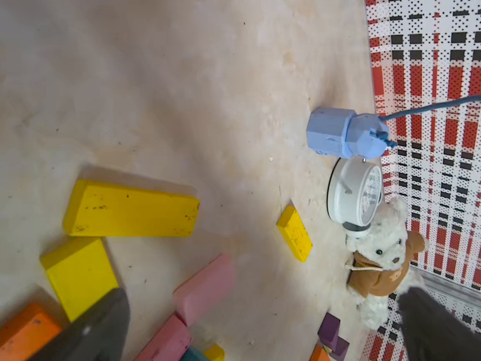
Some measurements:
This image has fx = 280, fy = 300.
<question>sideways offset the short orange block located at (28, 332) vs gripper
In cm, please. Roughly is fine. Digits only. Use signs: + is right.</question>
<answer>-13</answer>
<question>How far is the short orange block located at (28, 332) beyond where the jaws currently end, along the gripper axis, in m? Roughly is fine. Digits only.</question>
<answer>0.03</answer>
